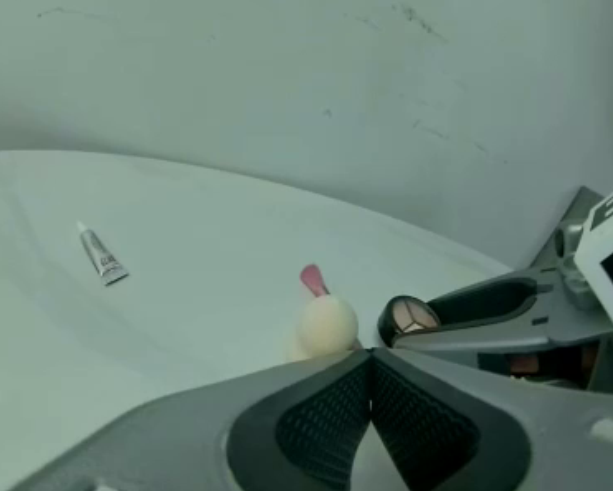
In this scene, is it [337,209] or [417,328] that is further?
[337,209]

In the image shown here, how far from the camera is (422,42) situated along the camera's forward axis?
0.951 ft

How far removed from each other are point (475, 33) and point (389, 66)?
0.616ft

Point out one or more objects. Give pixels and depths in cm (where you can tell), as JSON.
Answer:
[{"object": "cream egg-shaped sponge", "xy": [327, 328], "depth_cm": 14.6}, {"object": "thin pink stick", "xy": [313, 281], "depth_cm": 22.0}, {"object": "small silver tube", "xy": [101, 253]}]

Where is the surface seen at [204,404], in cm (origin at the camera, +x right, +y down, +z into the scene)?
(-3.1, 4.5, 6.7)

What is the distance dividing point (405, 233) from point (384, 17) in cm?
33.9

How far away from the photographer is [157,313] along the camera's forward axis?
165mm

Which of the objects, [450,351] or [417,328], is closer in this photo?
[450,351]

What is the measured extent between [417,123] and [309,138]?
0.630ft

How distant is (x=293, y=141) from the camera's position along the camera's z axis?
365mm

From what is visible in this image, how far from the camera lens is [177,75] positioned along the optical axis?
0.934 feet

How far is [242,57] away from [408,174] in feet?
1.11

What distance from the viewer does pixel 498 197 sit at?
516 millimetres

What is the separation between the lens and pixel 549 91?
0.35m

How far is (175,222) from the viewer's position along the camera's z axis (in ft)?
0.81

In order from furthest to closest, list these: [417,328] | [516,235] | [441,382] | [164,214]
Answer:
[516,235] > [164,214] > [417,328] > [441,382]

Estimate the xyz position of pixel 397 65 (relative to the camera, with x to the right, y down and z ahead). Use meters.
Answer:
(0.126, -0.281, 0.311)

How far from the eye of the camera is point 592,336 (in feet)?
0.18
